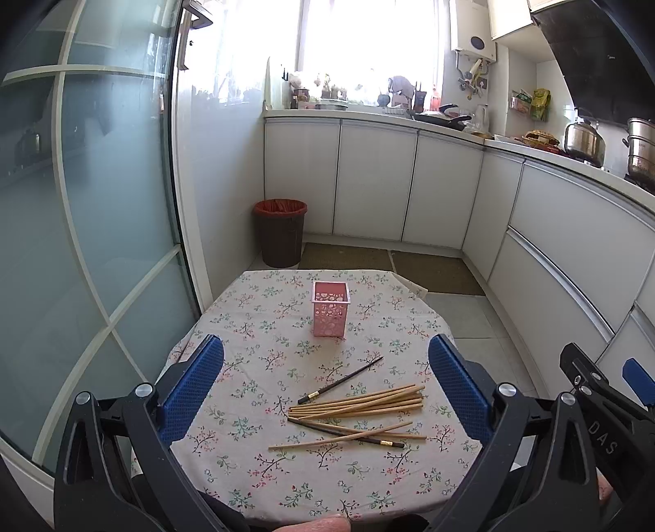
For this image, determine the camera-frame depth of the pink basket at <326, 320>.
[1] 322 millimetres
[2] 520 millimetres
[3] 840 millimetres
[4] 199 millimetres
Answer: 2
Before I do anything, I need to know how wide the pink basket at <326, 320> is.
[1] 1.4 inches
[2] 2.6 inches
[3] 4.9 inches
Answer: 2
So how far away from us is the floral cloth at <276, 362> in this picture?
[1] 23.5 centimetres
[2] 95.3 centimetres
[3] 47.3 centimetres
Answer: 3
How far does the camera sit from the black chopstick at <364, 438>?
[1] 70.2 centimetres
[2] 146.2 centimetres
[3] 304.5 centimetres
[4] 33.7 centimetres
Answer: 4
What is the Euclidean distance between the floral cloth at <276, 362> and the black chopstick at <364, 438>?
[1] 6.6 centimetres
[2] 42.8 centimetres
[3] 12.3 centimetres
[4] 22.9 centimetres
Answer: 4
